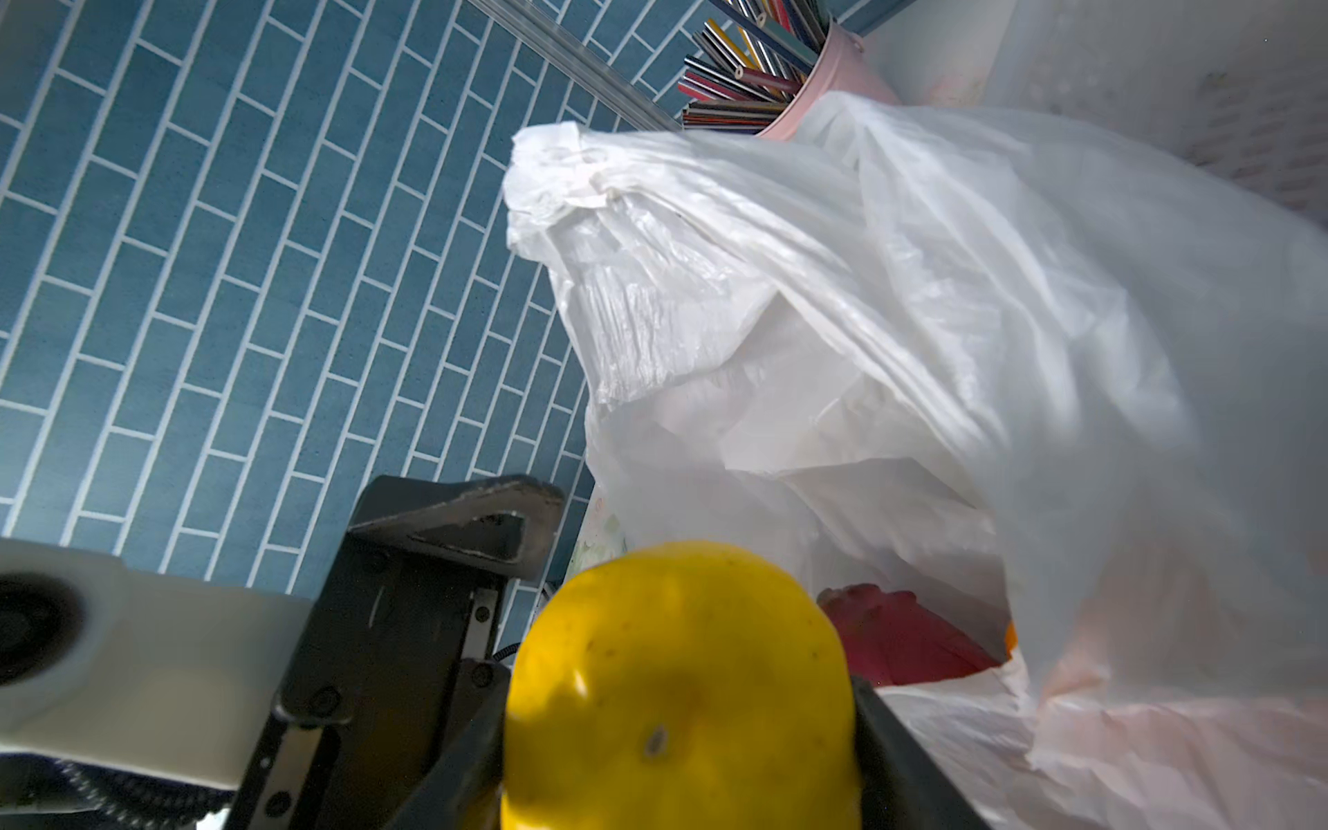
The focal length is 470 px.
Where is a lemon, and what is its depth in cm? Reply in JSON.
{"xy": [680, 698], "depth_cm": 6.9}
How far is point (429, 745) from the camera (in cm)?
14.0
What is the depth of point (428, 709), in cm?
14.2
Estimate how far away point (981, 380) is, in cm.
9.5
